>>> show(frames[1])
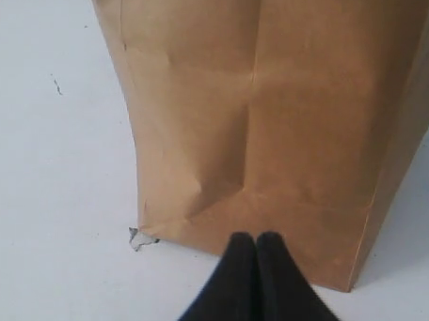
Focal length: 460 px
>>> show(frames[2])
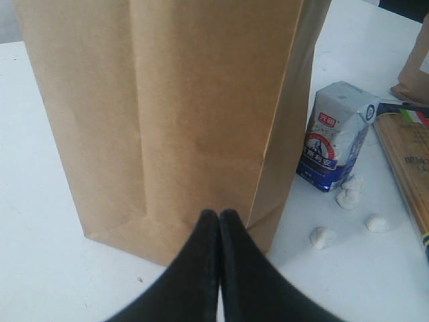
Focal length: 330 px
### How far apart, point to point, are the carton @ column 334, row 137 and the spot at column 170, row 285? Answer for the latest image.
26.4 cm

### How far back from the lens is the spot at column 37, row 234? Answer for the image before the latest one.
33.7 cm

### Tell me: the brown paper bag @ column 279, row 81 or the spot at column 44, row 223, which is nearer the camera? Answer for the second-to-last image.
the brown paper bag @ column 279, row 81

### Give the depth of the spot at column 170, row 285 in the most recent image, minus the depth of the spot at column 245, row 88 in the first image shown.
-17.5 cm

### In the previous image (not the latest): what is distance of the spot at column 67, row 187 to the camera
37.4 cm

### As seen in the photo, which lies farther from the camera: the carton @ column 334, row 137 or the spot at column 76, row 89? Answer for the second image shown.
the carton @ column 334, row 137

